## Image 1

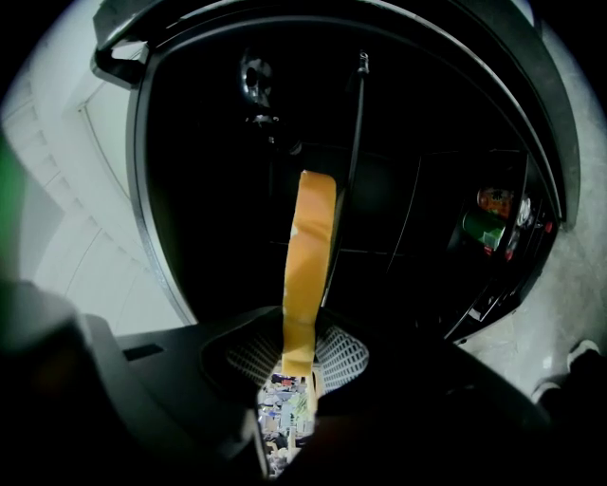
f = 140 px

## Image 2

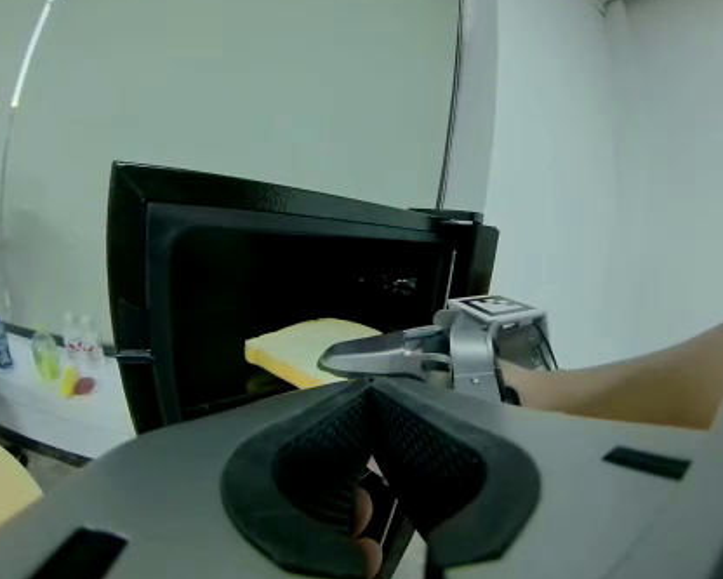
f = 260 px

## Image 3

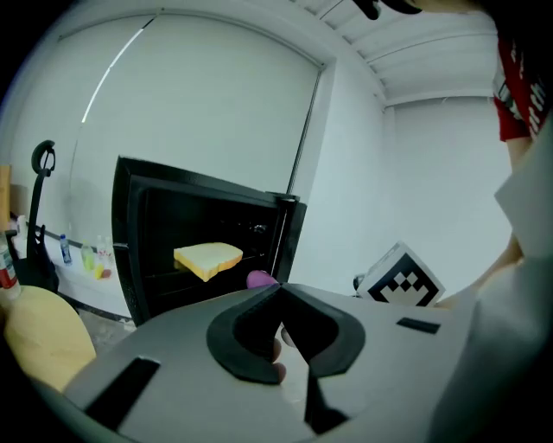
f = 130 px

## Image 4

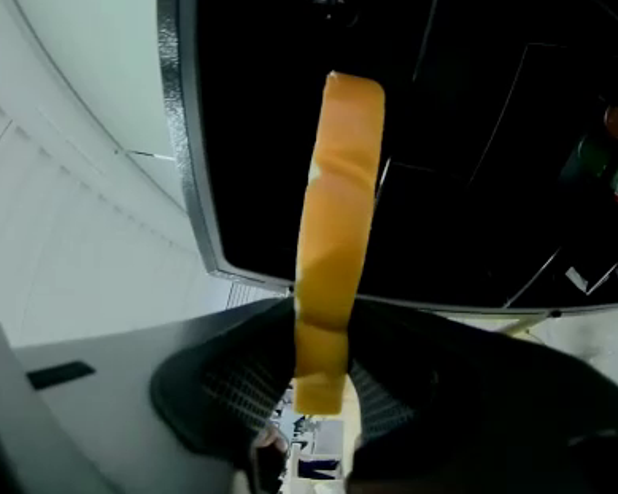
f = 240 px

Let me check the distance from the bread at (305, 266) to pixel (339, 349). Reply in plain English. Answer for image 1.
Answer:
Around 2.1 inches.
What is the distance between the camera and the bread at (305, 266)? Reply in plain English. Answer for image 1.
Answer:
Estimated at 3.3 inches.
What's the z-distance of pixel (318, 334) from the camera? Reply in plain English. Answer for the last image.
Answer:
The depth is 4.0 inches.
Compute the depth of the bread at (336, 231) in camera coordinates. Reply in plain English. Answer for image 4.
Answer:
The depth is 3.5 inches.
